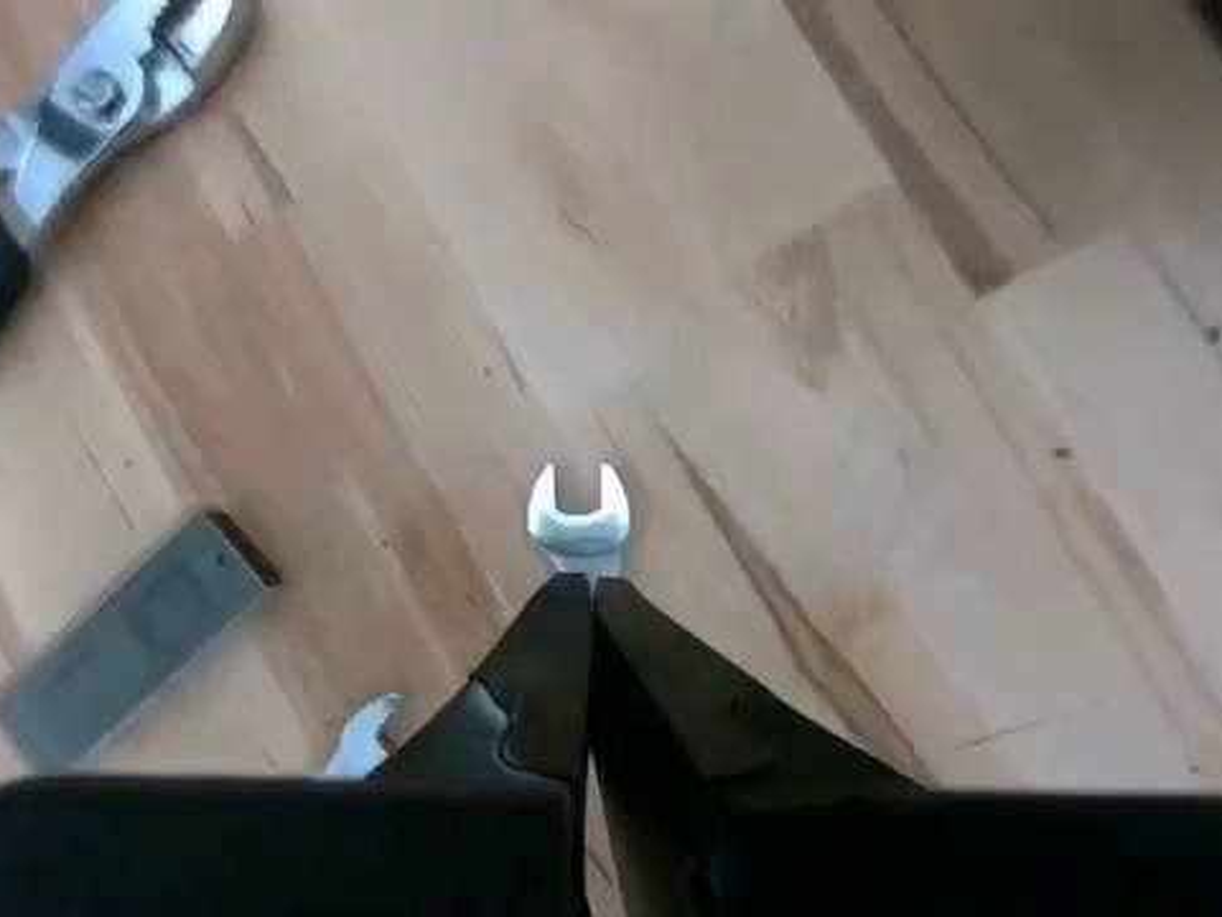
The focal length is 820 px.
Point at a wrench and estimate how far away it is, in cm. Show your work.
Pixel: (584, 543)
Edges: (528, 524), (630, 524)
Apparent span = 630 - 528 = 102 px
Physical span ~ 2.2 cm
Depth = focal length * physical span / apparent span = 820 * 2.2 / 102 = 17.7 cm
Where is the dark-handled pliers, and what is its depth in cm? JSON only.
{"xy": [154, 54], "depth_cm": 19.1}
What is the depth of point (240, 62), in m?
0.196
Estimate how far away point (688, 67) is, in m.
0.185
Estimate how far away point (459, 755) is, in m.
0.060
